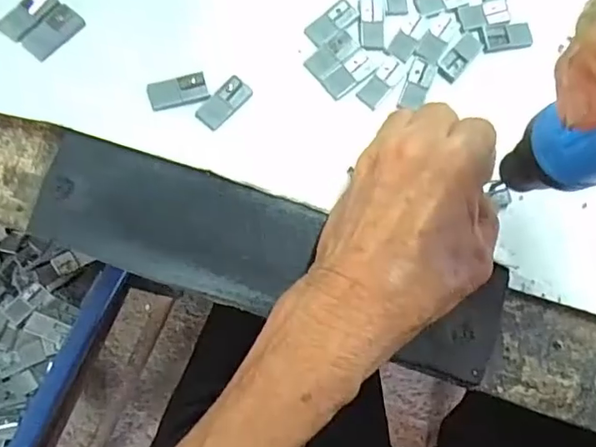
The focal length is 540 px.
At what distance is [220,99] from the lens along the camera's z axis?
0.257 metres

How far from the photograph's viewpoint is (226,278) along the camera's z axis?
0.233 metres

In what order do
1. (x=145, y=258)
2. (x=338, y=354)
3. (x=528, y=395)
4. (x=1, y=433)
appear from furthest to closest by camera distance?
(x=1, y=433) > (x=528, y=395) > (x=145, y=258) > (x=338, y=354)

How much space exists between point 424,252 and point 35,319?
0.860 ft

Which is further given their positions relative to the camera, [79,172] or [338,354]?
[79,172]

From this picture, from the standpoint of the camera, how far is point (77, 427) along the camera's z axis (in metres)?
0.821

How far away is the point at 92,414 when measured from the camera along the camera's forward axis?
845 mm

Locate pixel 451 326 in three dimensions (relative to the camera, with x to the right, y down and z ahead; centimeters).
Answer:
(7.0, 4.7, 24.5)

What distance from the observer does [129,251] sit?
23.0cm

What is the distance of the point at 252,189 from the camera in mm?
243

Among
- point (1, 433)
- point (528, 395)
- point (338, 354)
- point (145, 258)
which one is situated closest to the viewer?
point (338, 354)

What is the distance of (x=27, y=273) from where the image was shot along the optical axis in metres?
0.352

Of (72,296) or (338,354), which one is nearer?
(338,354)

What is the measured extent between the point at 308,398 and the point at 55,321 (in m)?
0.217

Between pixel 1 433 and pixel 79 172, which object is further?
pixel 1 433

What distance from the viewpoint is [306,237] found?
0.240 m

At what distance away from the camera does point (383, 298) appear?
7.61 inches

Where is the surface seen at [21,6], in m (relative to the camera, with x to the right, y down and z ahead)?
(-0.129, -0.101, 0.250)

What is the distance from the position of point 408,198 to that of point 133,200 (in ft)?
0.389

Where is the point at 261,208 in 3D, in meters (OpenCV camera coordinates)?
(-0.016, -0.007, 0.241)

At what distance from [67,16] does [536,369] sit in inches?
11.01

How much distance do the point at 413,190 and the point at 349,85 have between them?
94 mm
